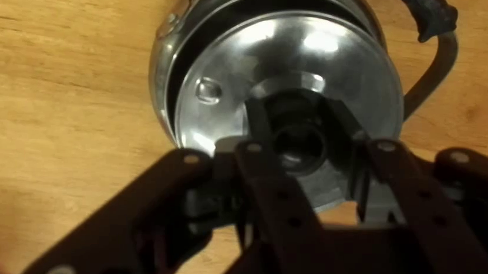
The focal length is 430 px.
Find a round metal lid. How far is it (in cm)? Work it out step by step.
Location: (295, 49)
Opposite edges: (180, 88), (394, 69)
Size in pixels = sqrt((394 - 180)**2 + (88 - 69)**2) = 215 px
Real size ~ 8.5 cm
Depth = focal length * real size / size in pixels = 430 * 8.5 / 215 = 17.0 cm
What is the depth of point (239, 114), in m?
0.17
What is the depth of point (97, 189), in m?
0.28
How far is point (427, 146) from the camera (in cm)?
28.0
